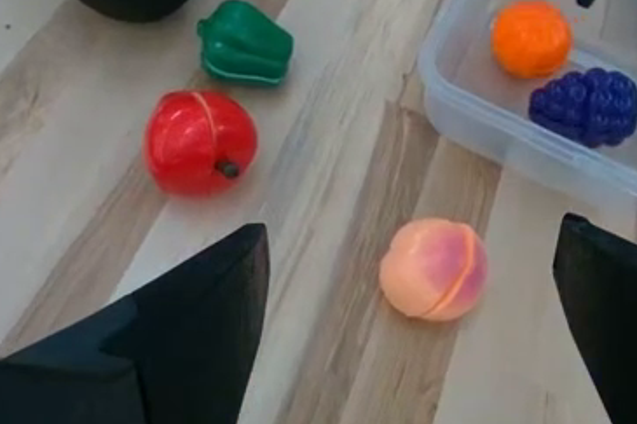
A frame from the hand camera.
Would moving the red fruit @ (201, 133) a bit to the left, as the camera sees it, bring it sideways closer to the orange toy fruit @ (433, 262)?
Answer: no
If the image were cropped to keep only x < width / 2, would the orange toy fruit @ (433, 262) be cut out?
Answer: yes
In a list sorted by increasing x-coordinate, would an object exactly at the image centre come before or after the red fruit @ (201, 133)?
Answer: after
